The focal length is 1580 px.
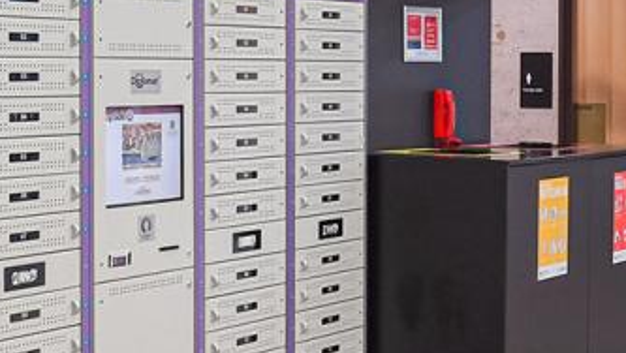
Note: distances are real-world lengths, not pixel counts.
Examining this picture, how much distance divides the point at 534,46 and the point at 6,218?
6.27 meters

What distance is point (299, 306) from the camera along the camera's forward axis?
17.1ft

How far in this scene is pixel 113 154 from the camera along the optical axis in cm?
441

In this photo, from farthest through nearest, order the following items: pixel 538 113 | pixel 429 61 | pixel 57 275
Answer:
1. pixel 538 113
2. pixel 429 61
3. pixel 57 275

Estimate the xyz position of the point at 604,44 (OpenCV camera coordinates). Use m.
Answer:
(1.87, -0.85, 10.25)

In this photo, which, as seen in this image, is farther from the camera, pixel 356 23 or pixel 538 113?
pixel 538 113

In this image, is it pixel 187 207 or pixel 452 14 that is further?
pixel 452 14

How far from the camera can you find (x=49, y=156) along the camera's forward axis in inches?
165

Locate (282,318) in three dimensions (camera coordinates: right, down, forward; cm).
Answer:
(-10, 46, 516)

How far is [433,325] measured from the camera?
5531 millimetres

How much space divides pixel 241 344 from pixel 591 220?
1629 mm

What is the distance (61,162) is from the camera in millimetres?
4222

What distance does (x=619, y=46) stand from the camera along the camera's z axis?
10.2 metres

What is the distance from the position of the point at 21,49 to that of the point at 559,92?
21.6 ft

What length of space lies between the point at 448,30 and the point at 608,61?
4.17 metres

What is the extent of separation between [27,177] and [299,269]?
4.41ft

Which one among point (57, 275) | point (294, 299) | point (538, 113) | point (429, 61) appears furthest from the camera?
point (538, 113)

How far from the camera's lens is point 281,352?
5.15 m

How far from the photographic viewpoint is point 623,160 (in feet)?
20.4

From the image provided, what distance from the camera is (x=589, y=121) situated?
10.3m

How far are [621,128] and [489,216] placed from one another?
509cm

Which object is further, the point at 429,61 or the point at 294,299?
the point at 429,61

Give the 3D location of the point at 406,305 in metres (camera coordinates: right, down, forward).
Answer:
(0.33, 0.45, 5.58)
